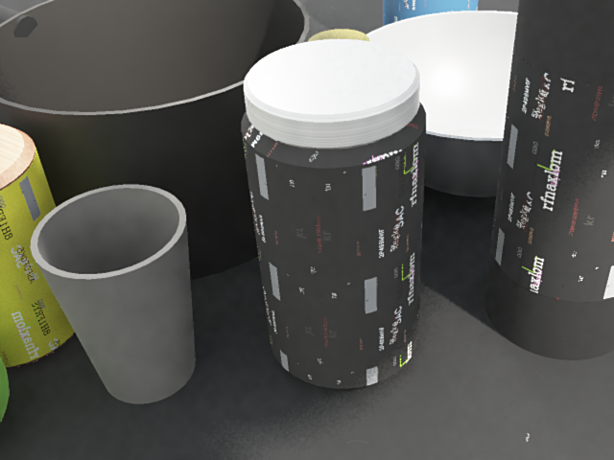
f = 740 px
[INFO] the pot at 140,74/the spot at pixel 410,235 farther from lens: the pot at 140,74
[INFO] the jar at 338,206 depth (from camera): 28.8 cm
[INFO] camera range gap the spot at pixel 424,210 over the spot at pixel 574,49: 19.8 cm
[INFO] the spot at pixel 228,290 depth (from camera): 42.4 cm
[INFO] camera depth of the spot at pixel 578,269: 33.2 cm
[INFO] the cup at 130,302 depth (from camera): 31.2 cm
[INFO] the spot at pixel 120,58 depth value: 54.0 cm
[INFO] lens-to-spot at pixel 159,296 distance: 32.0 cm
